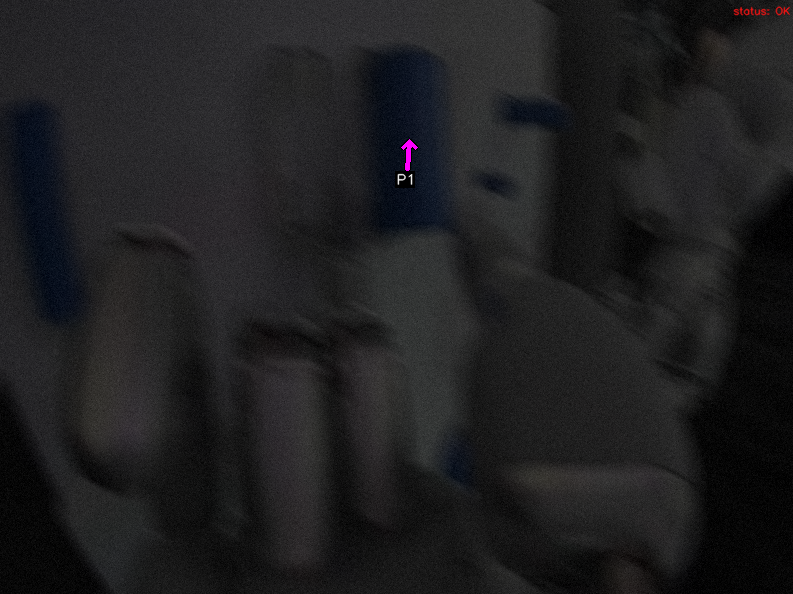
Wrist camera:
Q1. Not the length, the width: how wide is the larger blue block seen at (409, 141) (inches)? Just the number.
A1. 1.1

